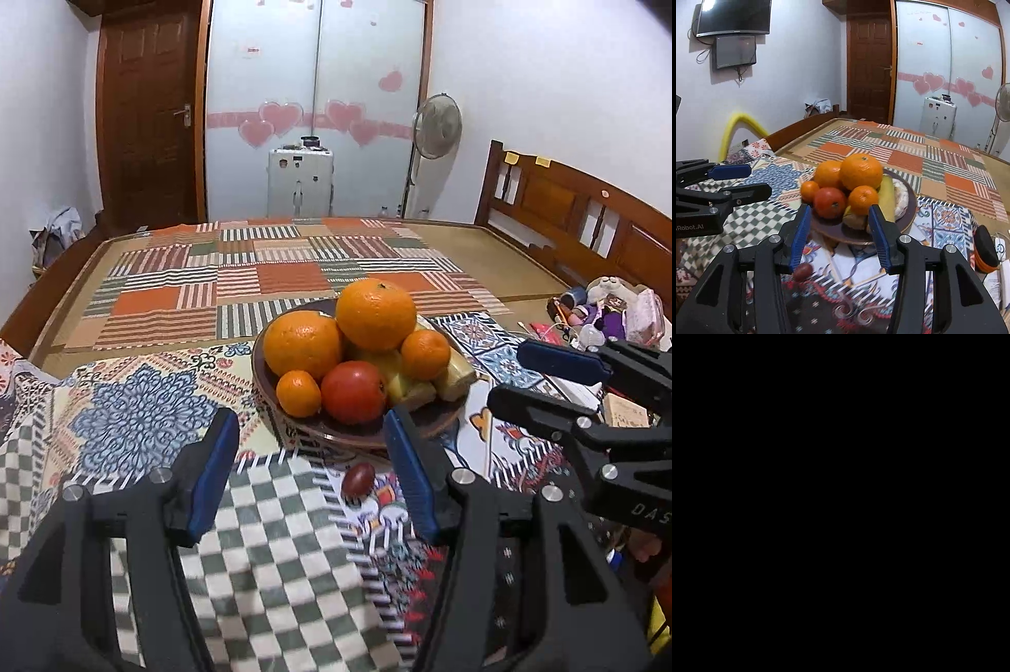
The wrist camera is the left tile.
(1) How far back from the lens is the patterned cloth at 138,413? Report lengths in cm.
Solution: Approximately 22.8 cm.
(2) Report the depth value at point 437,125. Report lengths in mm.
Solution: The depth is 1458 mm.
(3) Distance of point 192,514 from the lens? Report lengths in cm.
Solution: 6.3 cm.
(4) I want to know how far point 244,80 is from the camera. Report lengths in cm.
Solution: Maybe 142.8 cm.
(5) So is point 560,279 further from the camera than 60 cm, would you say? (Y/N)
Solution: Y.
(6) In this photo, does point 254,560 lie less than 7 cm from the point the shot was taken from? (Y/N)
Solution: N.
